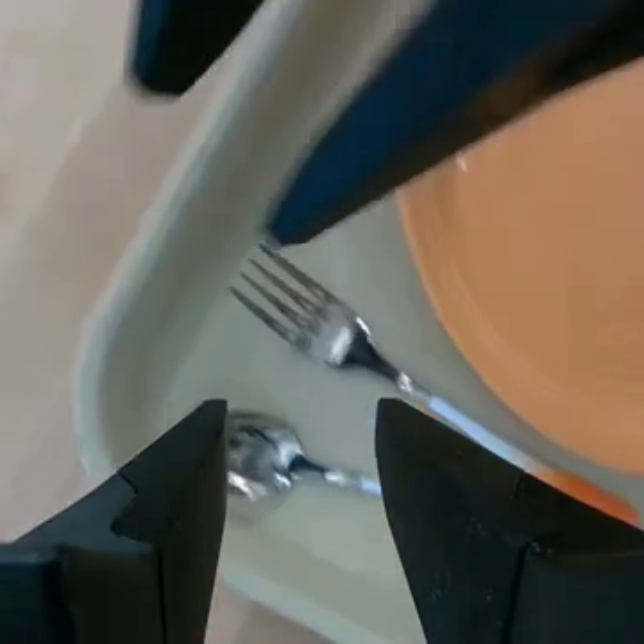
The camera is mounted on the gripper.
Relative to where the gripper currently aims, the spoon lies 0 inches left and 3 inches down.
The approach depth from the fingertips to the spoon is about 4 inches.
